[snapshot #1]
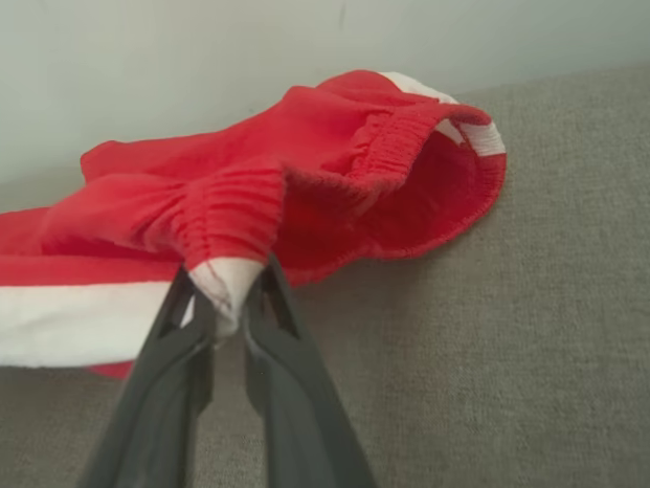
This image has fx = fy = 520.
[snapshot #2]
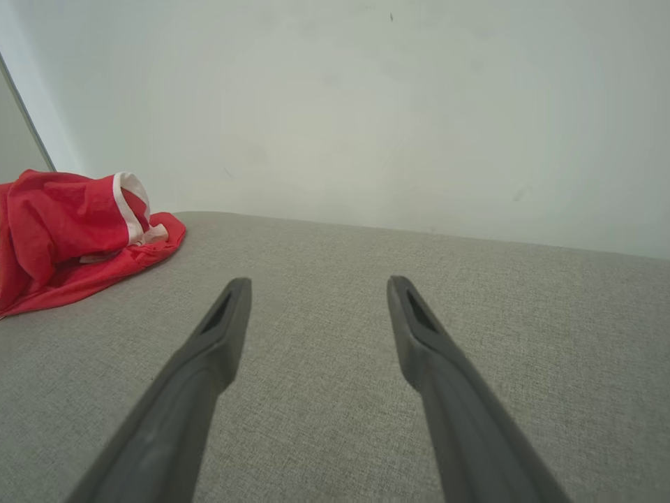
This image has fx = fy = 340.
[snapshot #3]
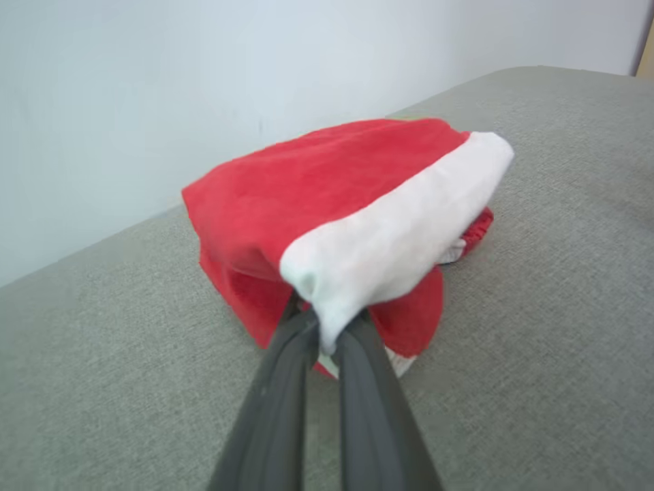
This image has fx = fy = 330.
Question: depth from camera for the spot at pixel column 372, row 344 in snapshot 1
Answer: 164 mm

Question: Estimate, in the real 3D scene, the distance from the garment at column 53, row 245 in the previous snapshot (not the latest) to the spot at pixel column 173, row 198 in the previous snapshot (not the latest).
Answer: 505 mm

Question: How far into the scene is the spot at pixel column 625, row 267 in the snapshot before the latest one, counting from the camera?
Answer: 284 mm

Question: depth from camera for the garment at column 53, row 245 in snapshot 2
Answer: 353 mm

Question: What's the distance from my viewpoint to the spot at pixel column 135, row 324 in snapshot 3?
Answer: 203 mm

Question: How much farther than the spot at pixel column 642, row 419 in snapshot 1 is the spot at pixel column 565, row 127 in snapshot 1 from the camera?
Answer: 67 mm

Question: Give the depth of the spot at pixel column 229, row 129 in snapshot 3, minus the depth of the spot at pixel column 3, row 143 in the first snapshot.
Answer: -90 mm

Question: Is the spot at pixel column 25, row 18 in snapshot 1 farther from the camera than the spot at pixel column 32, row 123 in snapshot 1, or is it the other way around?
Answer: the spot at pixel column 32, row 123 in snapshot 1

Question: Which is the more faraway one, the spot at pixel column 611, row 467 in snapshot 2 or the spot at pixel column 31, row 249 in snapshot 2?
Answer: the spot at pixel column 31, row 249 in snapshot 2

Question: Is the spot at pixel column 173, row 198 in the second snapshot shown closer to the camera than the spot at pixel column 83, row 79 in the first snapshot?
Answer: no

